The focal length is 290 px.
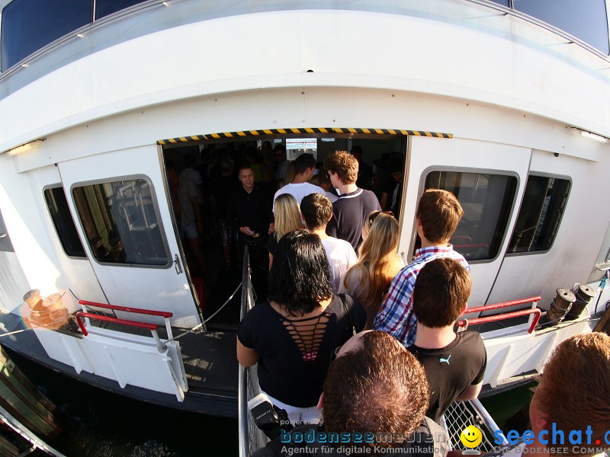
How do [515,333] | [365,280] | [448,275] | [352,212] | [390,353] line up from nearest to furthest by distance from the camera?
[390,353] → [448,275] → [365,280] → [352,212] → [515,333]

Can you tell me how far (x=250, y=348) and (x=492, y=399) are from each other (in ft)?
12.4

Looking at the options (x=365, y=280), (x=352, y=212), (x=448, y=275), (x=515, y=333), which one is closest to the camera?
(x=448, y=275)

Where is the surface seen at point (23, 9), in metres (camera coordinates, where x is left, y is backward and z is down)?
(2.83, -2.81, -2.20)

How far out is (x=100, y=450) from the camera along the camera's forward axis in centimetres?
334

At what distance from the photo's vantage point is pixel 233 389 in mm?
2951

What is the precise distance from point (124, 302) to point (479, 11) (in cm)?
477

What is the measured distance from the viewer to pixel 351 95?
2483 millimetres

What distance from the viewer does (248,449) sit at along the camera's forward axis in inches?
57.0

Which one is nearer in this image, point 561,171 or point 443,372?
point 443,372

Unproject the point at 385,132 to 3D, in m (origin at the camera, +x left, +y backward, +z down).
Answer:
(-0.71, -2.59, -0.85)

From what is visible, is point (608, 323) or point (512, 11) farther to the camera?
point (608, 323)

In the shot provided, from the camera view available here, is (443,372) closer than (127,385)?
Yes

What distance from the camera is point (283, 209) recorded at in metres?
2.41

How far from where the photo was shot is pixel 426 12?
244 centimetres

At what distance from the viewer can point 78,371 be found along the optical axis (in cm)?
329

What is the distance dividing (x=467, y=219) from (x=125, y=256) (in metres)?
3.88

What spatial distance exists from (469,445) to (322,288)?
5.29 ft

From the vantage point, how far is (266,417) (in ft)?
4.21

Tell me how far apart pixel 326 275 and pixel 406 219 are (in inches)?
67.9

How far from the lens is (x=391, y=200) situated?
4.19m

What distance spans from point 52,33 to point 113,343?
3.10 metres

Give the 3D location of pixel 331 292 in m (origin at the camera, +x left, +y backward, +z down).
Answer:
(-0.13, -1.51, 0.33)
